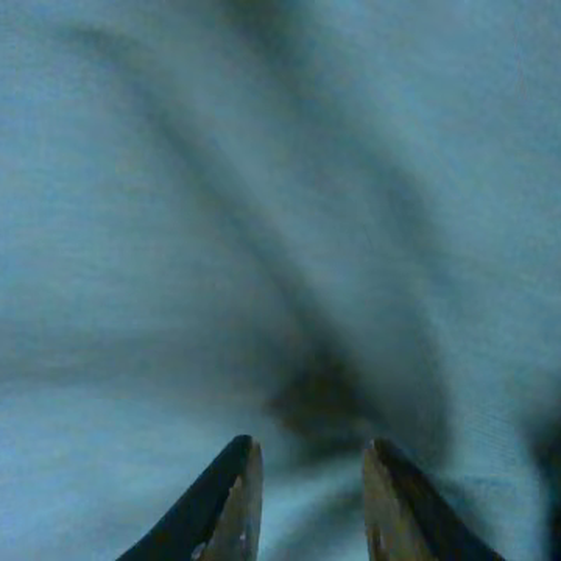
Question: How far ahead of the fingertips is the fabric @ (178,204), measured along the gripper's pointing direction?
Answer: 21 mm forward.

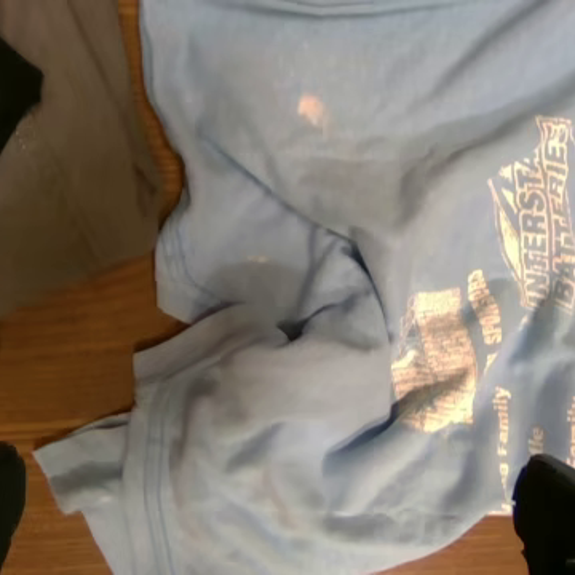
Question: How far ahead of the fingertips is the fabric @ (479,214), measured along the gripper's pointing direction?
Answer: 203 mm forward.

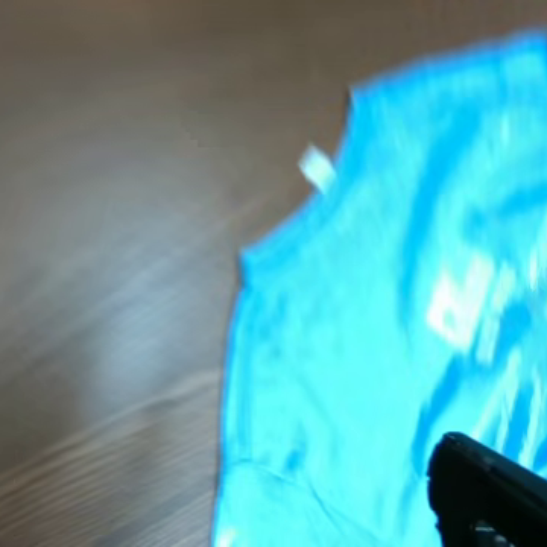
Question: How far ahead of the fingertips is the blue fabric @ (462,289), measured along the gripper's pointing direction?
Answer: 322 mm forward.

